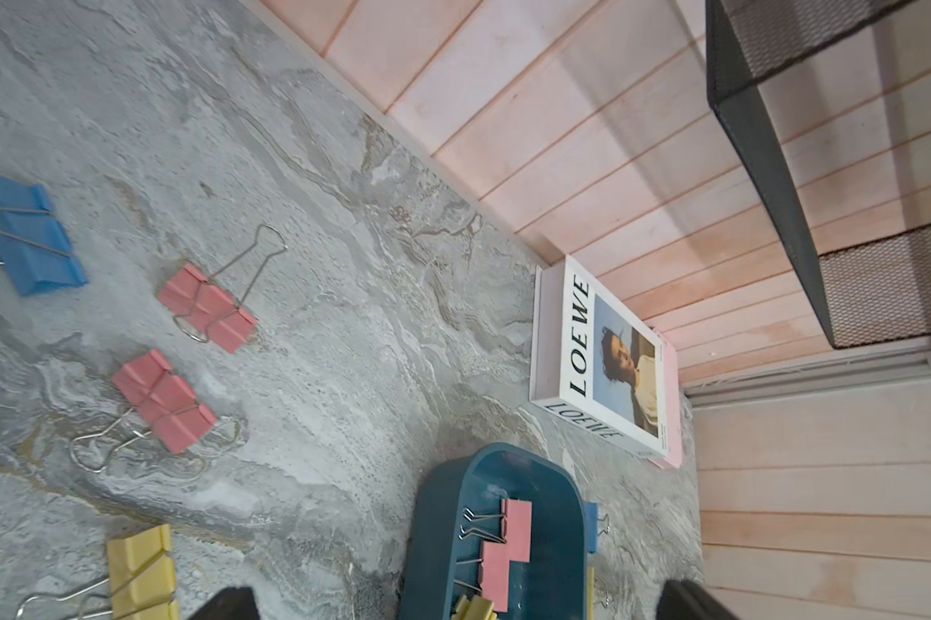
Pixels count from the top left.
**Question:** Ignoring left-right and up-down, how far ahead of the fingers along the approach axis is the yellow clip at pixel (474, 619)? No need to be exact. Use a full sentence.
**Answer:** The forward distance from the fingertips along the gripper's pointing direction to the yellow clip at pixel (474, 619) is 144 millimeters.

**Question:** how much to move the arm left or right and up or down so it lines up with the blue binder clip at pixel (13, 209)
No need to be exact. Use a full sentence.
**Answer:** Depth aside, aligning with the blue binder clip at pixel (13, 209) needs a move of 207 millimeters left and 56 millimeters up.

**Question:** Which way should I jog the tool to line it up with the pink binder clip at pixel (211, 317), left or right? Use a full sentence.
**Answer:** Relative to my fingers, the pink binder clip at pixel (211, 317) is on my left.

